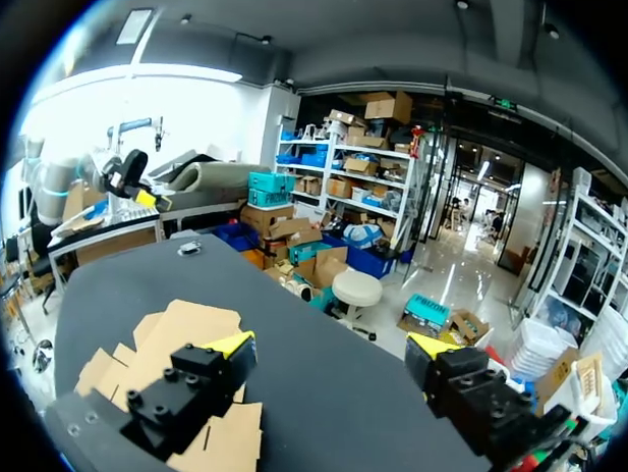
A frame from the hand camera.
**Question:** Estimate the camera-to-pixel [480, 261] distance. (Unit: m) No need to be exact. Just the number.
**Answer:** 3.5

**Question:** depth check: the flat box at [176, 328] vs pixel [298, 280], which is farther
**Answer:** pixel [298, 280]

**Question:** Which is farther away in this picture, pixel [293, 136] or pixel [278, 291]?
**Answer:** pixel [293, 136]

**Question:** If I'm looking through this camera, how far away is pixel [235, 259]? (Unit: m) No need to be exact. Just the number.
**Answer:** 0.7

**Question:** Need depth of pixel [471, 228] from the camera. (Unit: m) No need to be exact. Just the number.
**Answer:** 4.8

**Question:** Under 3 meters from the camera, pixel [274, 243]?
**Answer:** Yes.

